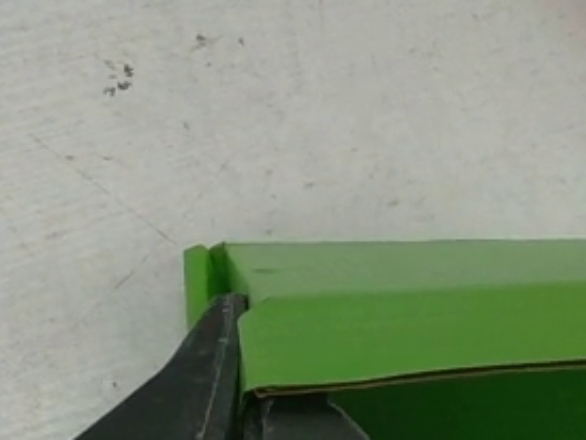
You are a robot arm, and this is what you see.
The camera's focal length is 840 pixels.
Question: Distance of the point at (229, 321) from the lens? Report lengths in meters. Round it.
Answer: 0.13 m

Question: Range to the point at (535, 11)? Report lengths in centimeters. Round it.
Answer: 27 cm

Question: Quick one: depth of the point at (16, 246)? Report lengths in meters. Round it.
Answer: 0.21 m

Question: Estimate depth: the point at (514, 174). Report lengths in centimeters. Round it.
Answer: 24 cm

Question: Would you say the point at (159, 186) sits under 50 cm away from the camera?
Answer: Yep

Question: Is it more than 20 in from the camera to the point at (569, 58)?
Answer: Nope

